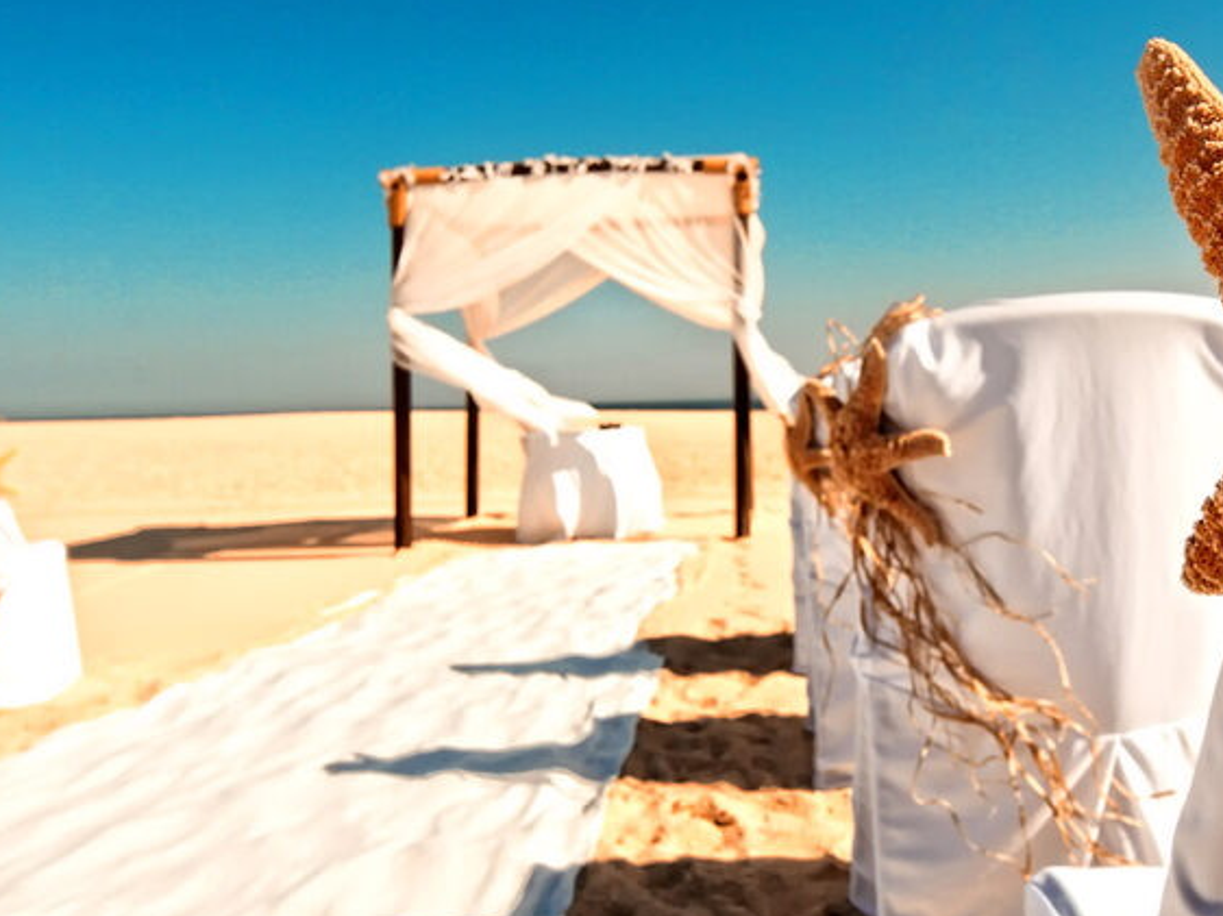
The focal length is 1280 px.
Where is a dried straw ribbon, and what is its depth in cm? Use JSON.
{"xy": [908, 597], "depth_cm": 148.5}
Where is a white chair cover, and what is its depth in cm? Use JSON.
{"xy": [1106, 608], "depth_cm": 138.0}
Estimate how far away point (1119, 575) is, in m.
1.373
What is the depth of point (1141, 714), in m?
1.415
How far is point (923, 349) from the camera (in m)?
1.365
